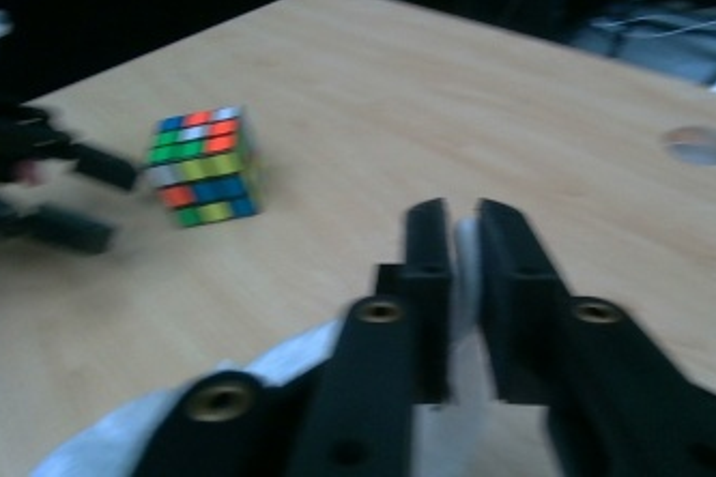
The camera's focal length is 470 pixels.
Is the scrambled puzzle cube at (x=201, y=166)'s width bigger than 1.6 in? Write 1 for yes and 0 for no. 1
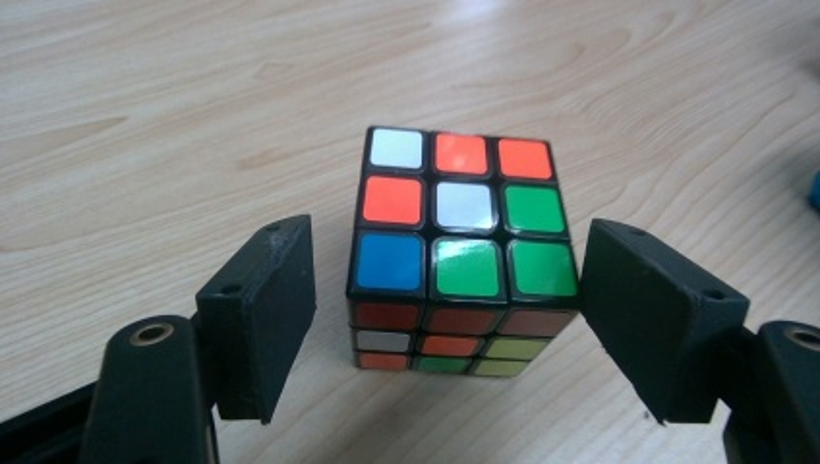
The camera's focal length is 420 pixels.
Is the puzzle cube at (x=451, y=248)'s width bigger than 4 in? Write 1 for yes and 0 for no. 0
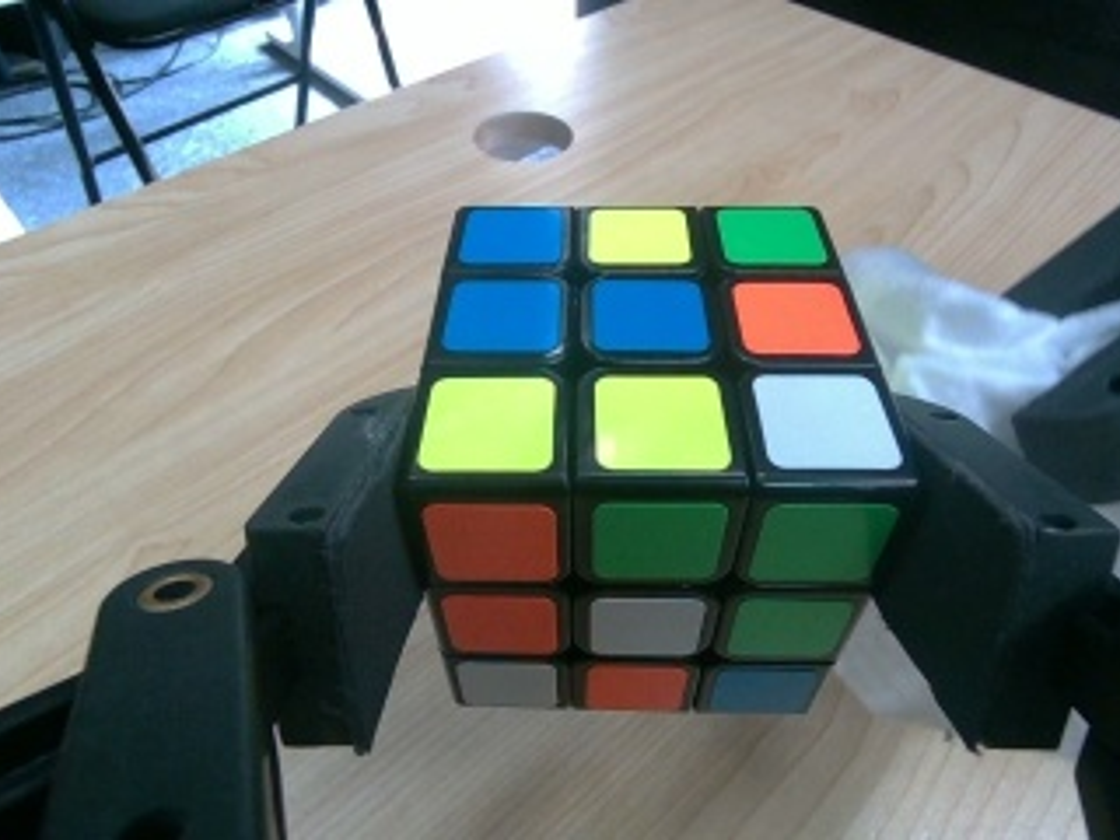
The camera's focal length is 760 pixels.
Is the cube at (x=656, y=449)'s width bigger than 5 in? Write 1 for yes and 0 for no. 0
